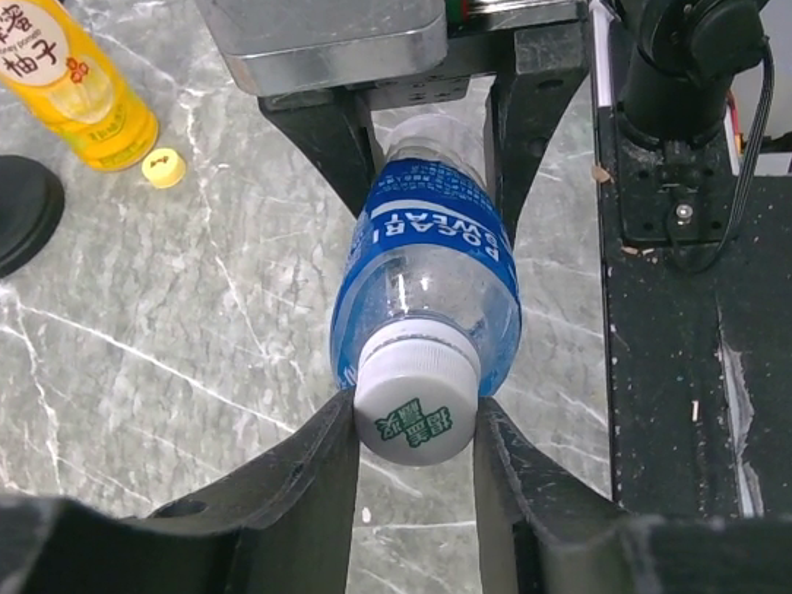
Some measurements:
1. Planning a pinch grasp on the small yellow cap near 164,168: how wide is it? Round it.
3 centimeters.
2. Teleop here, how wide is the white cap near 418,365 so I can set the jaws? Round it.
3 centimeters.
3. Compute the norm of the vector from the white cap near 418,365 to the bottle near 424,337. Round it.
1 centimeter.
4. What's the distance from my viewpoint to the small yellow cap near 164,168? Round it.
43 centimeters.
